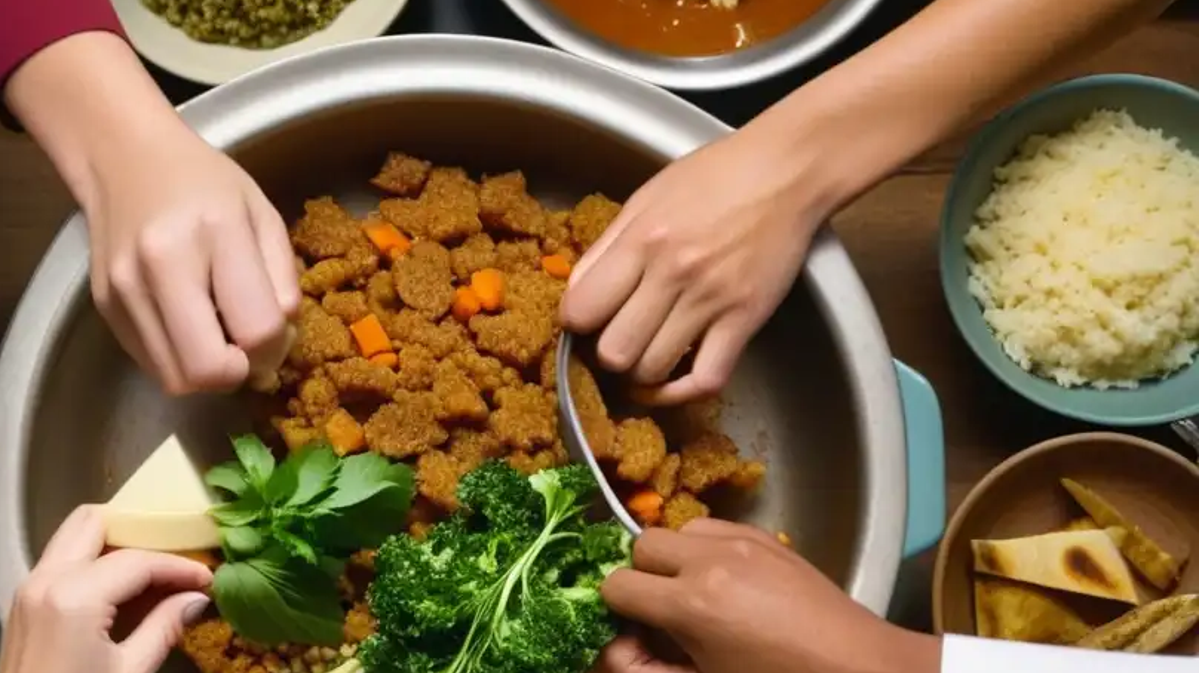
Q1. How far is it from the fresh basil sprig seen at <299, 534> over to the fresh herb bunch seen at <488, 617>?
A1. 9.7 centimeters

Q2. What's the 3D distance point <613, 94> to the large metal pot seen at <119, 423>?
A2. 29.6 centimeters

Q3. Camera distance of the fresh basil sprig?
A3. 95.8 centimeters

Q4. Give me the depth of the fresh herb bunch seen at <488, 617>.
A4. 93.4 centimeters

